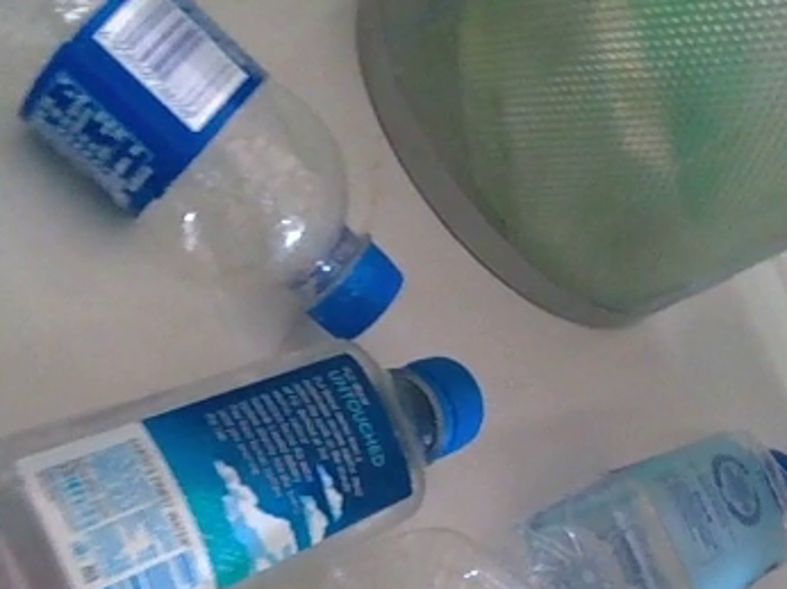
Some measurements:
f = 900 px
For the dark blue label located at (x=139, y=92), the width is 53 mm.
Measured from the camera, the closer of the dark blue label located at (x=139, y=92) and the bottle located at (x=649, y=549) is the dark blue label.
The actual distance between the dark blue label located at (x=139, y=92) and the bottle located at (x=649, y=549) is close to 196 mm.
